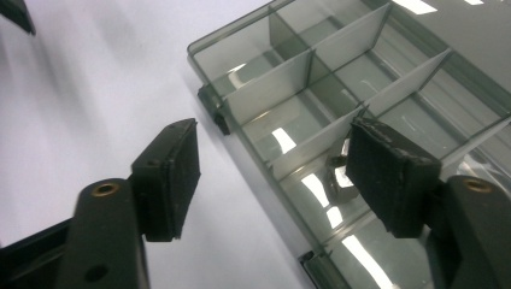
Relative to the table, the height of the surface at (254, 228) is 0 centimeters.
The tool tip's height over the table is 6 centimeters.
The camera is 17 centimeters above the table.
